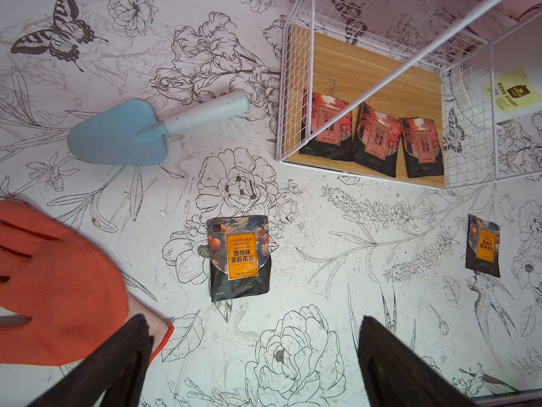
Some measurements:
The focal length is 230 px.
Q: i need the depth for the blue trowel seen at x=124, y=133
Measure in centimeters. Tell me briefly.
A: 24.4 cm.
Q: i need the depth for the white plant pot seen at x=517, y=91
Measure in centimeters. Tell me briefly.
A: 36.5 cm.
Q: i need the depth for the orange rubber glove seen at x=36, y=281
Measure in centimeters. Tell me briefly.
A: 20.0 cm.
Q: i need the depth for point x=213, y=139
Measure in centimeters. Tell me briefly.
A: 28.4 cm.
Q: i need the depth for point x=110, y=192
Measure in centimeters. Tell me briefly.
A: 24.0 cm.
Q: i need the depth for point x=73, y=43
Measure in centimeters. Tell me briefly.
A: 23.9 cm.
